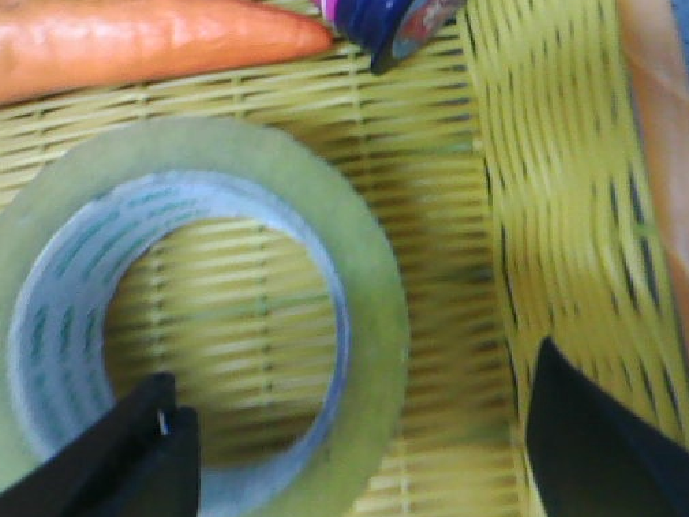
### Viewed in portrait after an anticlockwise quarter-turn, does the yellow basket at pixel 508,175 lie toward the top or bottom?
A. top
B. bottom
A

### If you were moving the yellow basket at pixel 508,175 instead, would you move it left or right, as the camera sees it, to put it dead centre?
A. right
B. left
B

